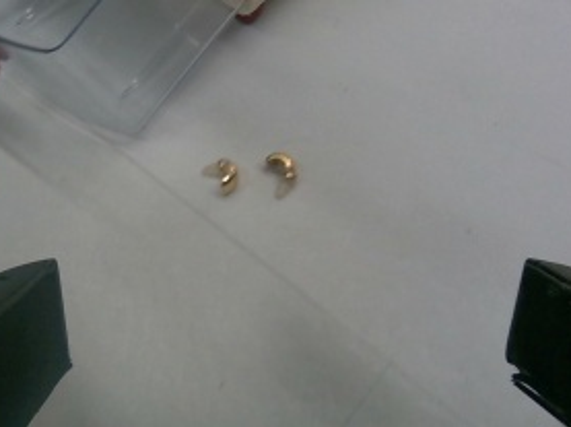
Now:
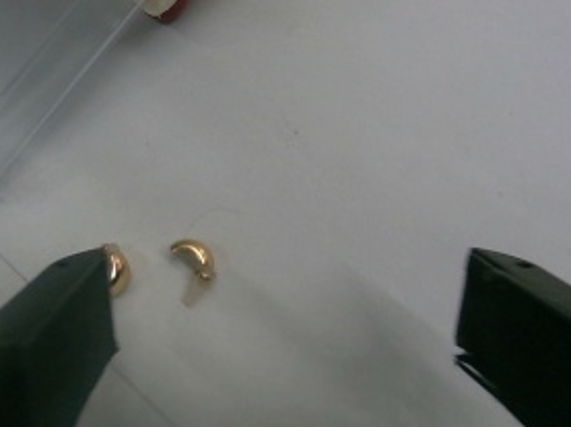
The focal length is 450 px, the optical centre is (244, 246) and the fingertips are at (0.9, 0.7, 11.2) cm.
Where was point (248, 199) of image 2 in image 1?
[316, 130]
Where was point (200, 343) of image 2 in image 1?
[289, 221]
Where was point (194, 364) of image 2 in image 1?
[286, 234]
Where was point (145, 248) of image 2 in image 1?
[247, 162]
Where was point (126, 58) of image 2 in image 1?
[223, 48]
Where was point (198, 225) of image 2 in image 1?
[283, 147]
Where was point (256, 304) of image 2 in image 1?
[326, 195]
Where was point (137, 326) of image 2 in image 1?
[244, 214]
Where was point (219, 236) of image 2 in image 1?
[297, 155]
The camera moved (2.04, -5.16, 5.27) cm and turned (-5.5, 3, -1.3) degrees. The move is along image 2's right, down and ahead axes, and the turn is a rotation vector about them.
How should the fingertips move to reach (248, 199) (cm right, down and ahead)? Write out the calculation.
Same point in image 1: (316, 130)
Lens distortion: small
Without the rotation = (316, 130) rotated by (5.5, -3, 1.3) degrees = (297, 85)
Shift in y = 85 - 199 = -114 px
Pixels from centre = 85 - 246 = -161 px
Depth = (focal length * move down - pixels from centre * move ahead) / shift = (450 * (-5.16) - (-161) * 5.27) / (-114) = (-2322 - (-848.47)) / (-114) = -1473.53 / (-114) = 12.9 cm
Right of the camera = (x - centre x) * depth / focal length = (248 - 244) * 12.9 / 450 = 0.1 cm
Down from the camera = (y - centre y) * depth / focal length = (199 - 246) * 12.9 / 450 = -1.3 cm
From the fingertips = (right, down, depth) - fingertips = (0.1, -1.3, 12.9) - (0.9, 0.7, 11.2) = (-0.8, -2.0, 1.7) cm
Between the fingers? no
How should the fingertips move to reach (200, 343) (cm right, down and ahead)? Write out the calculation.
Same point in image 1: (289, 221)
Lens distortion: small
Without the rotation = (289, 221) rotated by (5.5, -3, 1.3) degrees = (267, 178)
Shift in y = 178 - 343 = -165 px
Pixels from centre = 178 - 246 = -68 px
Depth = (focal length * move down - pixels from centre * move ahead) / shift = (450 * (-5.16) - (-68) * 5.27) / (-165) = (-2322 - (-358.36)) / (-165) = -1963.64 / (-165) = 11.9 cm
Right of the camera = (x - centre x) * depth / focal length = (200 - 244) * 11.9 / 450 = -1.2 cm
Down from the camera = (y - centre y) * depth / focal length = (343 - 246) * 11.9 / 450 = 2.6 cm
From the fingertips = (right, down, depth) - fingertips = (-1.2, 2.6, 11.9) - (0.9, 0.7, 11.2) = (-2.1, 1.9, 0.7) cm
Between the fingers? no
